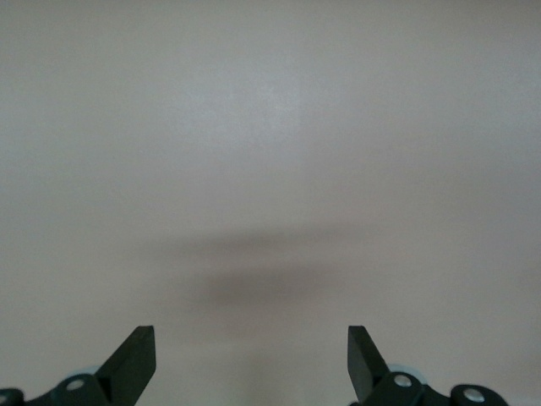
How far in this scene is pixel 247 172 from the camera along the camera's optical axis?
22.02 inches

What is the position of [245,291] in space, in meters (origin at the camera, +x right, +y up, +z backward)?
(-0.050, -0.153, -0.591)

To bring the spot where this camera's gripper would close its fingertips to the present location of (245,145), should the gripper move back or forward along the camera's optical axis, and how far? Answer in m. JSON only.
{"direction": "forward", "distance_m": 0.388}

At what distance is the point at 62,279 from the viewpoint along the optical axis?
1.874ft

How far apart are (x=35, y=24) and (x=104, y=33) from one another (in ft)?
0.34

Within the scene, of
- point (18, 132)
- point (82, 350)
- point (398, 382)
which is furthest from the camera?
point (82, 350)

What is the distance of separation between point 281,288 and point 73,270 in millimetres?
368

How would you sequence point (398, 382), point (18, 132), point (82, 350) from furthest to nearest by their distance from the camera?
point (82, 350) → point (18, 132) → point (398, 382)

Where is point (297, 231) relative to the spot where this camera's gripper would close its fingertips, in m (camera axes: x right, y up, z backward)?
(0.054, 0.019, -0.415)

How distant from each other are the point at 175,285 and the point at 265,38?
1.468ft

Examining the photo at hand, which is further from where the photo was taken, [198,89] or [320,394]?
[320,394]

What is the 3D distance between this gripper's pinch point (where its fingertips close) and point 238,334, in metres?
0.47

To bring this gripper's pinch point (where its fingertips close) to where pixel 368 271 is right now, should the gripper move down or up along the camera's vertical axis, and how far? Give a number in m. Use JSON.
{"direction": "down", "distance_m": 0.057}

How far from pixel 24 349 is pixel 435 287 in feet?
2.49

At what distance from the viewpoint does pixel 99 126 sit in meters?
0.54

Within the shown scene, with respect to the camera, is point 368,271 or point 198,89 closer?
point 198,89

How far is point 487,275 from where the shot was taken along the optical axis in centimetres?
61.0

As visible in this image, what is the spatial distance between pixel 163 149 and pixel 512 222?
0.64m

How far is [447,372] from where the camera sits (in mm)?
636

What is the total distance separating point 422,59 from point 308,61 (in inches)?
7.56

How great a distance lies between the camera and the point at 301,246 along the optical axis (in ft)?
1.92

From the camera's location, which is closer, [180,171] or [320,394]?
[180,171]

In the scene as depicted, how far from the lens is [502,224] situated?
1.957 ft

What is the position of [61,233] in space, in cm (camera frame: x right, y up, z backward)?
(-36.5, -4.7, -55.9)

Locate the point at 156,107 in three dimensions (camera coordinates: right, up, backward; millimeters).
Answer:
(-191, 163, -537)

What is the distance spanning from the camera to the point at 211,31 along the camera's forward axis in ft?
1.72

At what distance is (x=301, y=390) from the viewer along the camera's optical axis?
62.6cm
